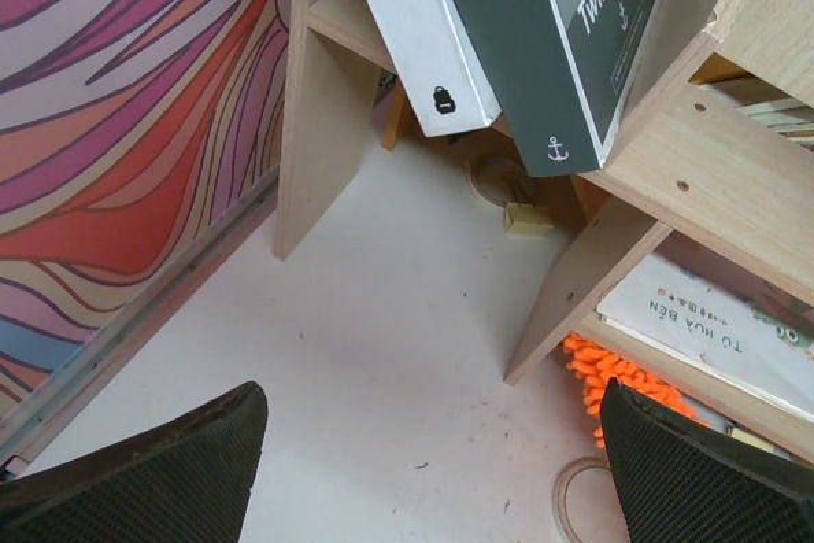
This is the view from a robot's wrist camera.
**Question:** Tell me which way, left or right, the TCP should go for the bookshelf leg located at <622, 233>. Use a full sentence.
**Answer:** Aligning the TCP with the bookshelf leg located at <622, 233> requires a shift to the right.

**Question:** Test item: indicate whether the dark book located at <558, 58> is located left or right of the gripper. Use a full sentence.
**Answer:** The side of the gripper that the dark book located at <558, 58> is on is the right.

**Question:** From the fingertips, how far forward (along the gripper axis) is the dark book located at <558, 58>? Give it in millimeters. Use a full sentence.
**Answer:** The forward distance from the fingertips along the approach axis to the dark book located at <558, 58> is 152 mm.

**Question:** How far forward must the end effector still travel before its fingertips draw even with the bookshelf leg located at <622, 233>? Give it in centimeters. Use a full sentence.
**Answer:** Moving straight along its axis, the tool tip reaches the level of the bookshelf leg located at <622, 233> after 20.9 cm.

